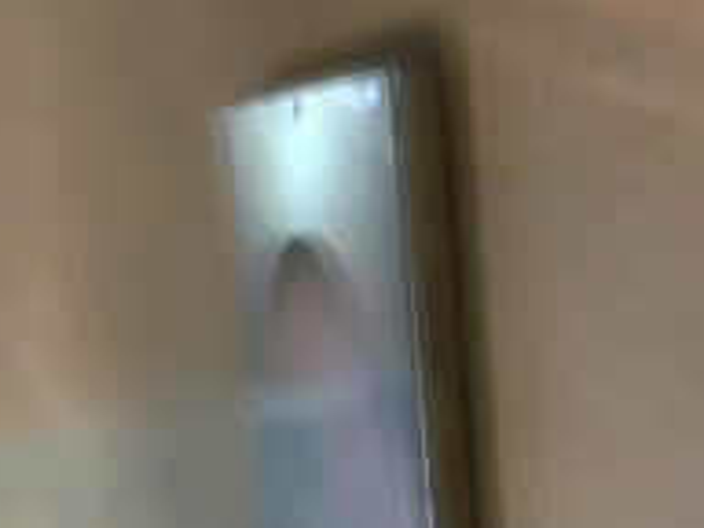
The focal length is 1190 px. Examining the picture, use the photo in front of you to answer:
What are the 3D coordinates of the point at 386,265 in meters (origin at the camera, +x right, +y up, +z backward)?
(0.005, 0.000, -0.193)

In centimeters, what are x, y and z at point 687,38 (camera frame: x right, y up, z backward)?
(3.8, 2.6, -14.6)

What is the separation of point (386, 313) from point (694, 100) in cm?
6.4

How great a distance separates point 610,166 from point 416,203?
3.7cm

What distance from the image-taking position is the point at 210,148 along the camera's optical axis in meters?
0.278

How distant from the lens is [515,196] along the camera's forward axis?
0.178 metres

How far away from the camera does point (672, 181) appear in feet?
0.497

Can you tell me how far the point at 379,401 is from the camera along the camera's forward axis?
0.197m

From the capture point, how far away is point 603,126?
16.1cm

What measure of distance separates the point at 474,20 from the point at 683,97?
43mm

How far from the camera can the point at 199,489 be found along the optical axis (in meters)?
0.309

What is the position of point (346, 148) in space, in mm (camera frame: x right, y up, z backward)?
(-2, 19, -199)

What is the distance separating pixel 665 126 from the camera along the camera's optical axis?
0.152 meters

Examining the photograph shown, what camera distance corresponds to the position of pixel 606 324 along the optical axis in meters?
0.165

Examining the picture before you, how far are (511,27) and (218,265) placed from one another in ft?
0.403

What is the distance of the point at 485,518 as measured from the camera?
0.194 metres
